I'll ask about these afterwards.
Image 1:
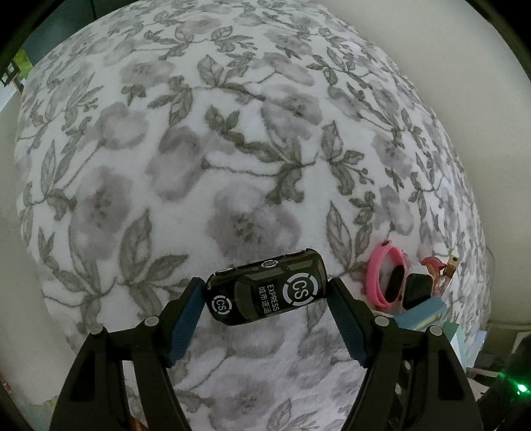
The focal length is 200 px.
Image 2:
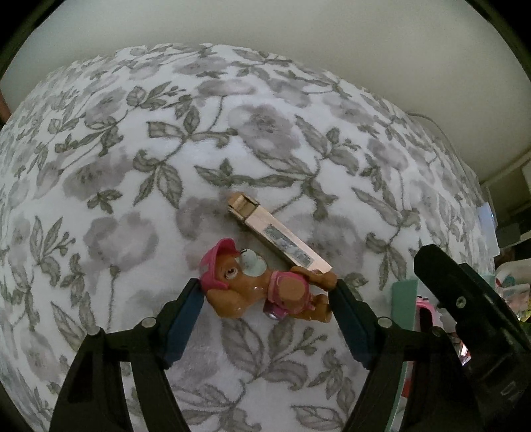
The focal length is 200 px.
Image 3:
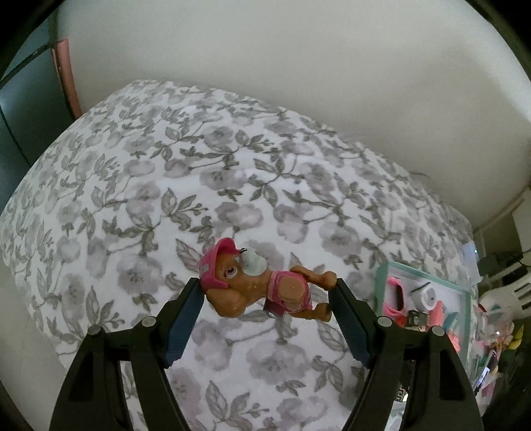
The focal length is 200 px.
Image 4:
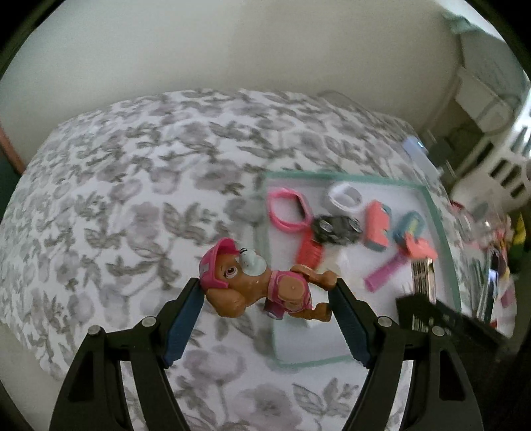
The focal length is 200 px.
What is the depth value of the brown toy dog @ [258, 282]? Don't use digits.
Four inches.

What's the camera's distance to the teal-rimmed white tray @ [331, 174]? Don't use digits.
Ten inches.

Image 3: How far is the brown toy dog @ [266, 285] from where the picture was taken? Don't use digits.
Four inches.

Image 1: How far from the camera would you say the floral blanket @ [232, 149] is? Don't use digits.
Six inches.

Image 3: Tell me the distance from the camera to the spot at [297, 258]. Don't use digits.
Eleven inches.

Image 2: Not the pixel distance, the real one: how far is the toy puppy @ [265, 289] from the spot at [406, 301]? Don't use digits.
Five inches.

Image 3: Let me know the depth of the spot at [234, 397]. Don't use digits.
Seven inches.

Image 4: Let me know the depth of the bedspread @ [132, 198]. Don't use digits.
Ten inches.

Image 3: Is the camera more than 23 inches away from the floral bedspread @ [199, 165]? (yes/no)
No.

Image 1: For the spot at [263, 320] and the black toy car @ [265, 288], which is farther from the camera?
The spot at [263, 320].

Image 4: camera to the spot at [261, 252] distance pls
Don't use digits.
Nine inches.

